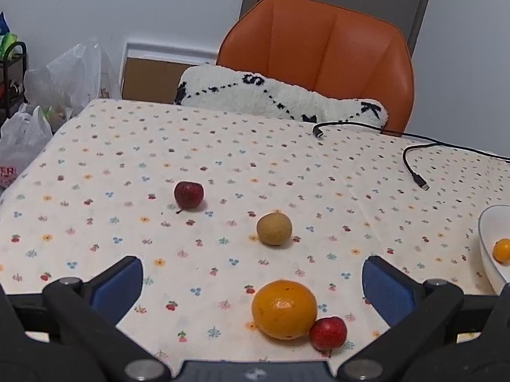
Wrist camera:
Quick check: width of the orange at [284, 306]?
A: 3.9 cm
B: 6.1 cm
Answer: A
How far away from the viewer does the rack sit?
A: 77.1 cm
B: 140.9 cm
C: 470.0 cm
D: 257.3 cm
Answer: B
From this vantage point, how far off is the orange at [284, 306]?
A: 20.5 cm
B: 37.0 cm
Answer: A
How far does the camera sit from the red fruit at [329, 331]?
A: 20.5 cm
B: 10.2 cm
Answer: A
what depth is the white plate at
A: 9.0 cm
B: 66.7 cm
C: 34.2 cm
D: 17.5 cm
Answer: C
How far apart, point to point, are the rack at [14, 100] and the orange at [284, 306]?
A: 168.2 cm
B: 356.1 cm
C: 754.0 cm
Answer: A
